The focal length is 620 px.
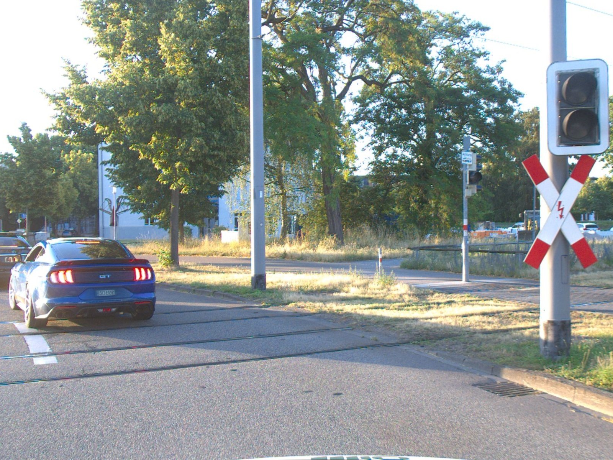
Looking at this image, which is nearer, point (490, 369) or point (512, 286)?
point (490, 369)

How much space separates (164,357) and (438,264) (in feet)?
48.0

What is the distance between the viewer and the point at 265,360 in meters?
7.27

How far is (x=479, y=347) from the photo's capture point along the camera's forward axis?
25.1 feet

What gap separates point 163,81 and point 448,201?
19.9 metres

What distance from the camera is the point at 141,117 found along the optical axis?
1790 cm

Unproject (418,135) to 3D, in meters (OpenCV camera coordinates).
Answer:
(6.55, -5.25, 35.91)

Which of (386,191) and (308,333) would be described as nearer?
(308,333)

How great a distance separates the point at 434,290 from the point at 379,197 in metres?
23.3

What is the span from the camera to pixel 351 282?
51.8 ft

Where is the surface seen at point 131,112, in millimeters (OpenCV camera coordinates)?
(-5296, -3382, 18887)

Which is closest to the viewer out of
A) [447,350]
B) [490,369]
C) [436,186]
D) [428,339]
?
[490,369]

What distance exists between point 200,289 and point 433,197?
22618 mm

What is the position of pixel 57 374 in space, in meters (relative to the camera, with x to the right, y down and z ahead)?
(-2.66, 1.47, 6.72)

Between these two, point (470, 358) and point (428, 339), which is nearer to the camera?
point (470, 358)

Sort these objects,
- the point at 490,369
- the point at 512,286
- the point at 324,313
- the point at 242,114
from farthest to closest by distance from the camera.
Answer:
1. the point at 242,114
2. the point at 512,286
3. the point at 324,313
4. the point at 490,369

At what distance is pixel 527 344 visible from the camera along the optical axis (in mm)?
7801

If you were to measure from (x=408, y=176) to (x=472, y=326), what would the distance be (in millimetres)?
23627

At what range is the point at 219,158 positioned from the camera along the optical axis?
63.7 feet

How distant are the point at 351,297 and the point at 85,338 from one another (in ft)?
20.5

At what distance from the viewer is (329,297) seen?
13.3 metres

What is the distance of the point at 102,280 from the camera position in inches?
358

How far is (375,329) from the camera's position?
9.31m
